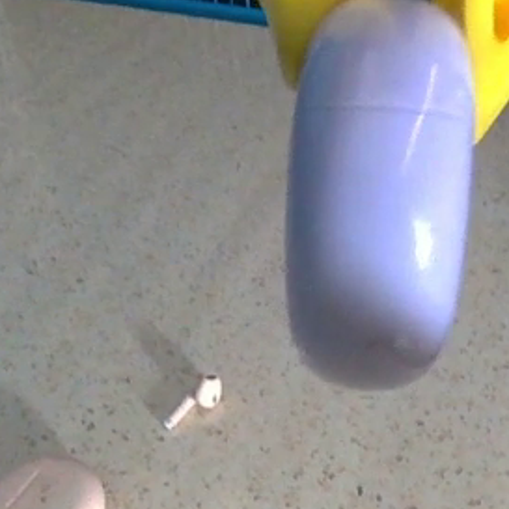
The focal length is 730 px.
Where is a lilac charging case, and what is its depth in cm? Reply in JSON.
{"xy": [383, 105], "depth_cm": 7.1}
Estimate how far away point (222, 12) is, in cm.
74.9
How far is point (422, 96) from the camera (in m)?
0.073
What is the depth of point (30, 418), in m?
0.344
